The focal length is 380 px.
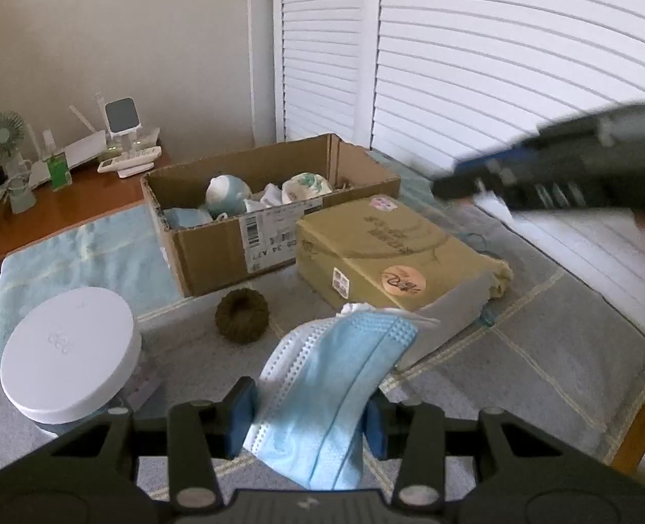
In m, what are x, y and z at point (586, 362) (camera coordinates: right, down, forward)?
(0.226, 0.079, 0.256)

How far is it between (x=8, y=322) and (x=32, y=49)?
74.3 centimetres

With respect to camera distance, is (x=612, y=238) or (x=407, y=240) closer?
(x=407, y=240)

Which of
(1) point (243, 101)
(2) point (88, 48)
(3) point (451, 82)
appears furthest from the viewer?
(1) point (243, 101)

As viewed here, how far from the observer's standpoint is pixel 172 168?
36.7 cm

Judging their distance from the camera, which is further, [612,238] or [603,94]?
[612,238]

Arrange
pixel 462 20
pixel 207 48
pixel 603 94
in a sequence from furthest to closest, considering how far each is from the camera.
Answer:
pixel 207 48, pixel 462 20, pixel 603 94

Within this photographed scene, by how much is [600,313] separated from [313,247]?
11.53 inches

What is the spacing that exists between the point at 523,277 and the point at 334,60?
22.93 inches

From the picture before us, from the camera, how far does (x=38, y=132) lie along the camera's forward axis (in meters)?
0.696

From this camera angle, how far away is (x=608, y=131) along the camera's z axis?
15.1 cm

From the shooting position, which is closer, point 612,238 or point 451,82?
point 612,238

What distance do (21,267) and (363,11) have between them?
0.611m

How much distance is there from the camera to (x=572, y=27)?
26.7 centimetres

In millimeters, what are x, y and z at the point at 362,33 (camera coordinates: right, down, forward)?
(68, -378, 541)

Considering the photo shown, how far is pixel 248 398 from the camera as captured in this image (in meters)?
0.130

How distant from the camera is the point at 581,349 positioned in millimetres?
268

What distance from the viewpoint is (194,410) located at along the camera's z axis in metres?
0.095

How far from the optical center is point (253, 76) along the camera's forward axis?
36.78 inches

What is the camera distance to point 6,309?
28.9 cm

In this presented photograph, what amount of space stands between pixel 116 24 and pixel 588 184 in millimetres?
980

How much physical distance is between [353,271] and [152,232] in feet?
0.826

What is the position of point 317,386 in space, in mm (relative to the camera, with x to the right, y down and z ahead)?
(-2, 46, 135)
